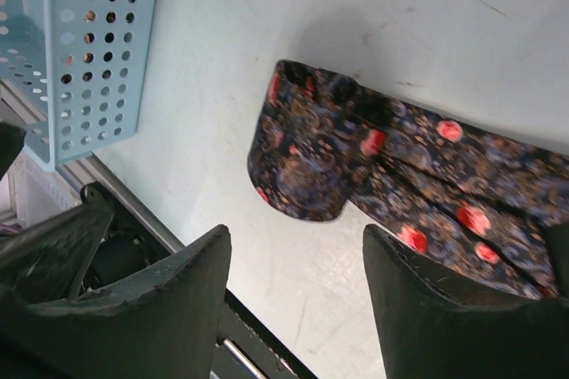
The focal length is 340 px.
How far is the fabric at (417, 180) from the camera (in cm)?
18.4
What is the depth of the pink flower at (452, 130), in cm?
17.6
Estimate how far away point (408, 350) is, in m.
0.090
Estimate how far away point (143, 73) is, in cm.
29.8
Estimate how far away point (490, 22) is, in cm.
16.1
